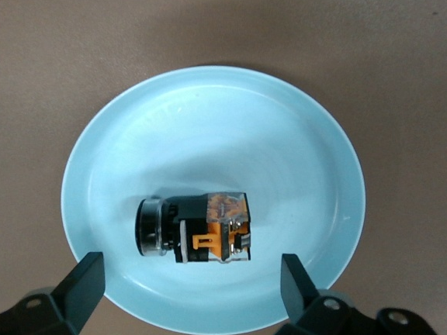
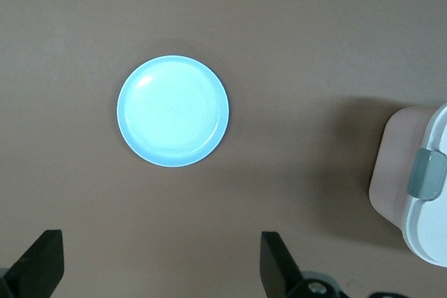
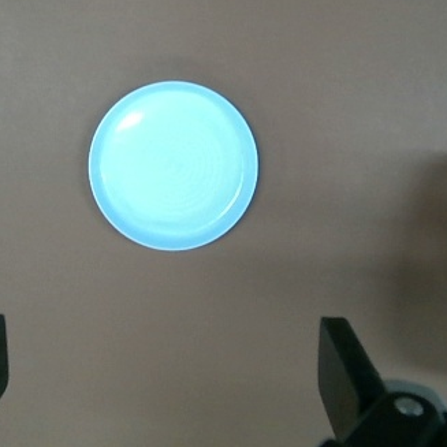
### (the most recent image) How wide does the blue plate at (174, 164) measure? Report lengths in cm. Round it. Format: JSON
{"result_cm": 19}

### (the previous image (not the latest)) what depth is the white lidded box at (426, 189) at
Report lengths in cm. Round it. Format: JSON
{"result_cm": 43}

